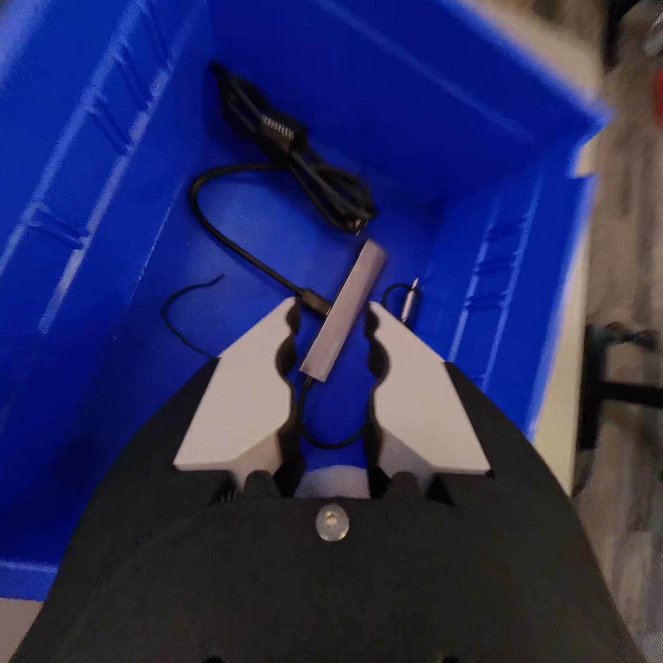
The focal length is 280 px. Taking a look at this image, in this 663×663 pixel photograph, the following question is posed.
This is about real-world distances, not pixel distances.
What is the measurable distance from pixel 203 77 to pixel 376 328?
16.9 centimetres

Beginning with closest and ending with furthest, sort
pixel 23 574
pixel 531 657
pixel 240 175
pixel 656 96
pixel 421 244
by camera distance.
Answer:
pixel 531 657 < pixel 23 574 < pixel 240 175 < pixel 421 244 < pixel 656 96

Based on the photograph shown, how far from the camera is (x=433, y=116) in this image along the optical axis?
0.508 ft

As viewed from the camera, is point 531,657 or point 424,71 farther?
point 424,71

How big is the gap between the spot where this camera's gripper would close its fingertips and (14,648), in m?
0.259

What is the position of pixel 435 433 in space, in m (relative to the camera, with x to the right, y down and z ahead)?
(0.026, 0.026, 0.070)

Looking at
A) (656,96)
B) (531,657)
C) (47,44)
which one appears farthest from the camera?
(656,96)

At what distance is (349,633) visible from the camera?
0.126ft

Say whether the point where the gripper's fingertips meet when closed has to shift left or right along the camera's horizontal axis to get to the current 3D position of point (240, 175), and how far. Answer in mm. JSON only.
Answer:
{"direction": "left", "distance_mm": 61}

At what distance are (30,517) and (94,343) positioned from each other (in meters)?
0.087

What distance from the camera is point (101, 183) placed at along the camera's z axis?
0.118m

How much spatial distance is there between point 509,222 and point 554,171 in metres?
0.030

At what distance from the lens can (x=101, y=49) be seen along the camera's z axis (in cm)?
9.7

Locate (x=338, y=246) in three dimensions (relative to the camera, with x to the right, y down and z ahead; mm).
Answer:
(5, -63, 204)

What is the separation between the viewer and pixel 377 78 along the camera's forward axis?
0.145m

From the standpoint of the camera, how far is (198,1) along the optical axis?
0.425ft

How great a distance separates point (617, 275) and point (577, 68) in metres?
1.545

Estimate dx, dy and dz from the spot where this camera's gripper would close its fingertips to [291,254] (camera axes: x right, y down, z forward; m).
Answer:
(-0.028, -0.039, 0.042)

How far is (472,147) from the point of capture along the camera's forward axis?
0.540ft

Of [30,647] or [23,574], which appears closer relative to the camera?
[30,647]

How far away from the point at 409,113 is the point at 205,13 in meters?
0.113

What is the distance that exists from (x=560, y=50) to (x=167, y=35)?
359mm

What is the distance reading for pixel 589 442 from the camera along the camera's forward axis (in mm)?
1227

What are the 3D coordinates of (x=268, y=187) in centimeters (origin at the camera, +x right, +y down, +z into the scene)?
(-4.3, -9.9, 19.2)

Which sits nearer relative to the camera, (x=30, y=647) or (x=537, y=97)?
(x=30, y=647)

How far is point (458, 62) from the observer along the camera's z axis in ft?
0.424

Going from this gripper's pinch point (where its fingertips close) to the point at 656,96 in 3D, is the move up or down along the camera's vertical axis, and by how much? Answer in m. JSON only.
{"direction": "up", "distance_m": 1.206}
